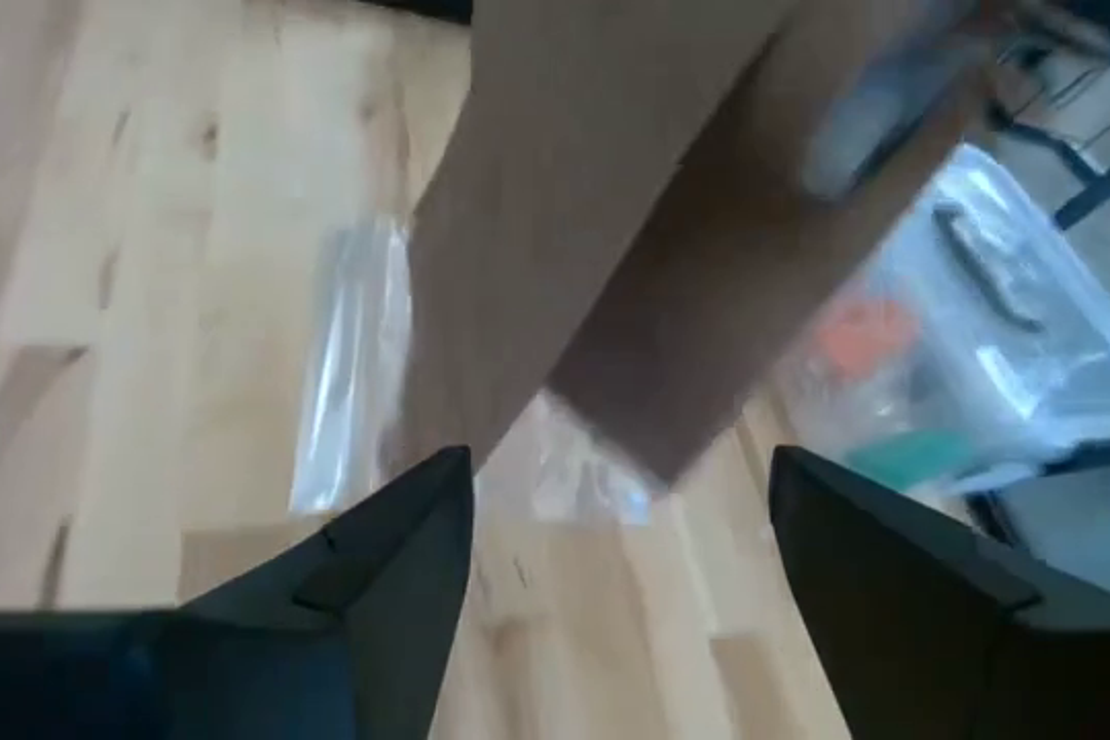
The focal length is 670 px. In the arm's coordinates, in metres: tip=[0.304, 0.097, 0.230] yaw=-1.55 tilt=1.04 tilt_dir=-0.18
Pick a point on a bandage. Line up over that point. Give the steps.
Bandage: pixel (352, 375)
Spot straight below the gripper: (415, 725)
Offset right in the image ≈ -0.061 m
Offset up in the image ≈ 0.178 m
Image right, in the arm's axes = (cos(yaw), sin(yaw)) = (cos(-1.55), sin(-1.55)) = (0.021, -1.000)
Image up, in the arm's axes = (-sin(yaw), cos(yaw)) = (1.000, 0.021)
Move = offset right × image right + offset up × image up = -0.061 × (0.021, -1.000) + 0.178 × (1.000, 0.021) = (0.177, 0.065) m
New position = tip + move = (0.304, 0.097) + (0.177, 0.065) = (0.481, 0.162) m
Distance to move = √(0.177² + 0.065²) = 0.189 m
Lined up to begin with (within 0.02 m)? 0.189 ≥ 0.02, so no
